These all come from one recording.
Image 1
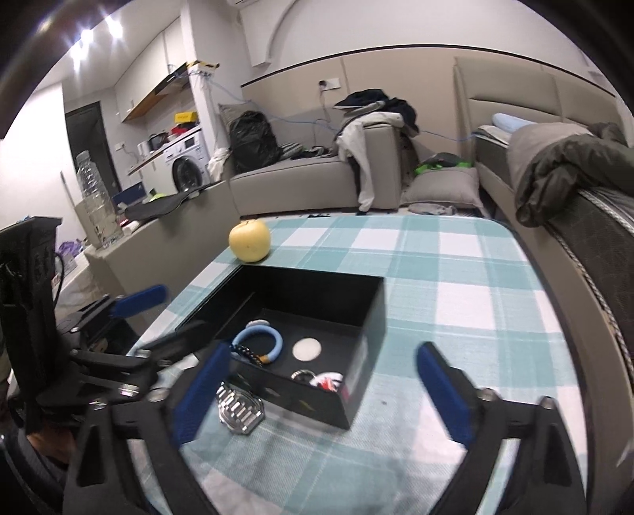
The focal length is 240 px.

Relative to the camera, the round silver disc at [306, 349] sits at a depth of 246 mm.
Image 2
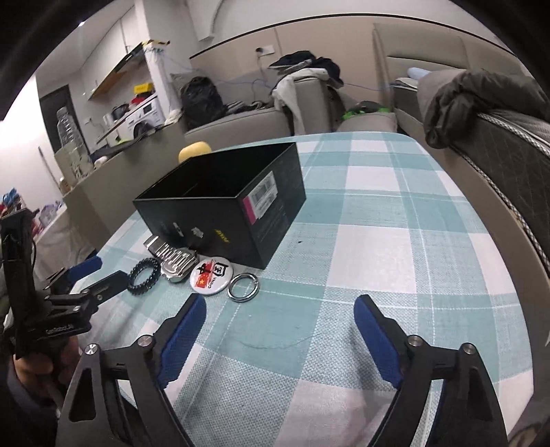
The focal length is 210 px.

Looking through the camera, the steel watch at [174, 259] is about 197 mm away.
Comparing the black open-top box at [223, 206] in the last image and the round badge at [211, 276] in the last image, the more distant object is the round badge.
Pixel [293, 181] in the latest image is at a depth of 213 mm.
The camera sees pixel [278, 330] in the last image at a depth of 137 mm.
